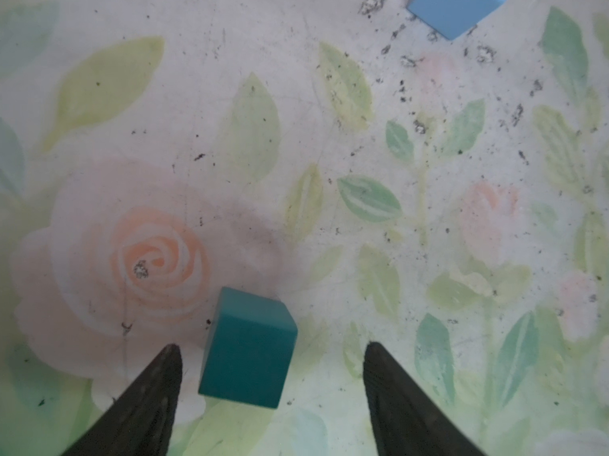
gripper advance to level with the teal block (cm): 0.6
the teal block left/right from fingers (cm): left by 0.9
